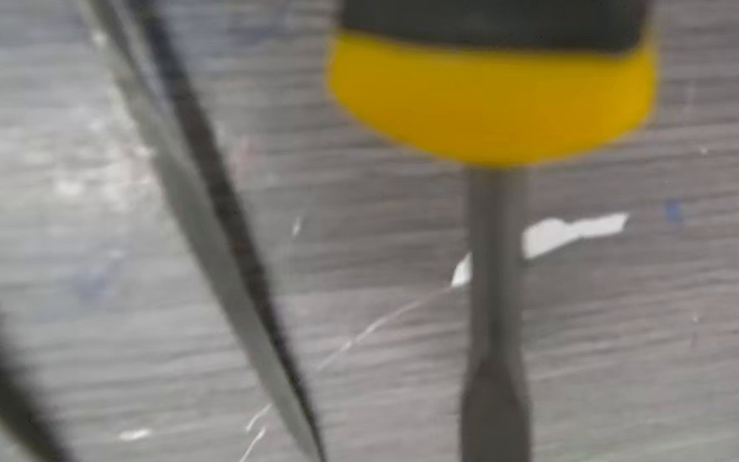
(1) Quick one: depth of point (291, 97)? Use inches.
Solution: About 3.3 inches.
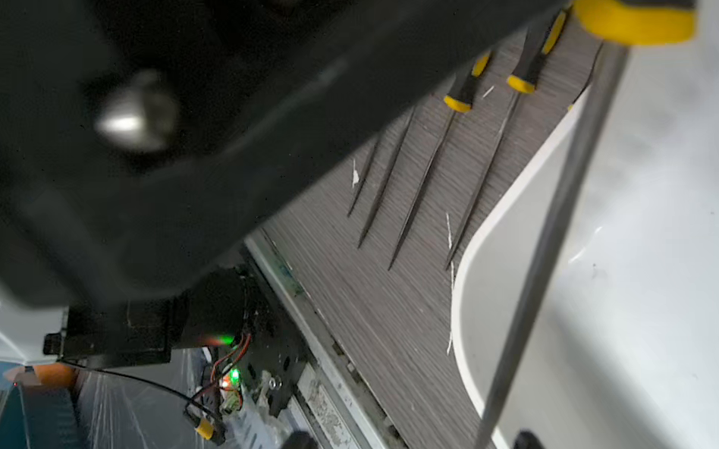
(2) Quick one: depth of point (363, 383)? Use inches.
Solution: About 15.0 inches.
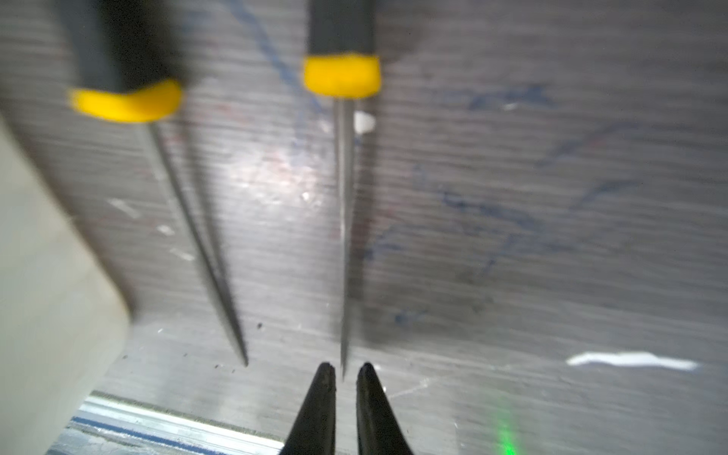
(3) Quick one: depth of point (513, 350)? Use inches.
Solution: About 3.4 inches.
